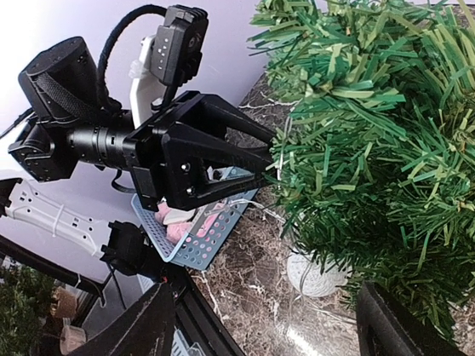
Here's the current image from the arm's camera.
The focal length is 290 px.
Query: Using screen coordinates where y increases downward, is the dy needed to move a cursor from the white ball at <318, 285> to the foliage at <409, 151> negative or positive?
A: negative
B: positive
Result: A
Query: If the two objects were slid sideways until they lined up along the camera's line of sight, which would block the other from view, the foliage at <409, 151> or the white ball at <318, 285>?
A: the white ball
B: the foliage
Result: B
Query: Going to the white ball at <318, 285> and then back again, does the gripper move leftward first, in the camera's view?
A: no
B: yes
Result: A
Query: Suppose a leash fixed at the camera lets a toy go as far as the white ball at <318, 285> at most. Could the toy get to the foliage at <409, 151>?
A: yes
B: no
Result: A
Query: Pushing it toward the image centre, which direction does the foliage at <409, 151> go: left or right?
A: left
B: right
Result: A
